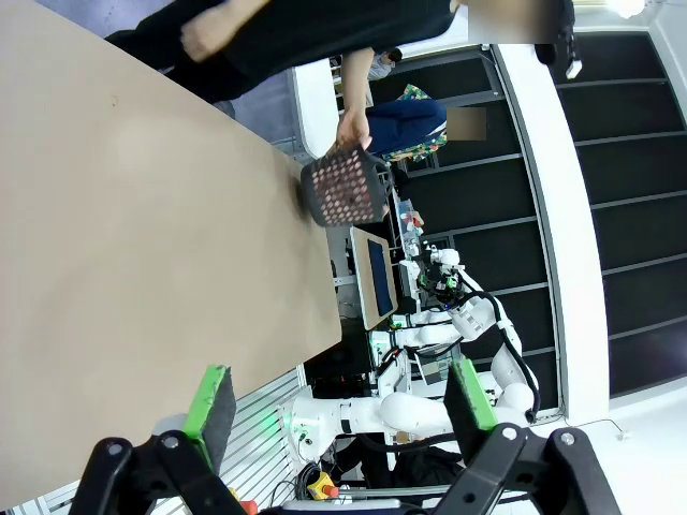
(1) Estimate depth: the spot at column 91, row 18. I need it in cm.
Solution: Seen from the camera, the spot at column 91, row 18 lies at a depth of 130 cm.
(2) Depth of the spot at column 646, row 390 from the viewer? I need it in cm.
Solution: From the viewpoint of this photo, the spot at column 646, row 390 is 377 cm away.
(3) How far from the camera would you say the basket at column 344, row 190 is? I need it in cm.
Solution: Along the camera's viewing axis, the basket at column 344, row 190 is 104 cm out.
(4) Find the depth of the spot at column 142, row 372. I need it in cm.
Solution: The spot at column 142, row 372 has a depth from the camera of 47 cm.
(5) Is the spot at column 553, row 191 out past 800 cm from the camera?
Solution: no
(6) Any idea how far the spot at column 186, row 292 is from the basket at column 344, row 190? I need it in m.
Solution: Between the spot at column 186, row 292 and the basket at column 344, row 190, the distance is 0.57 m.
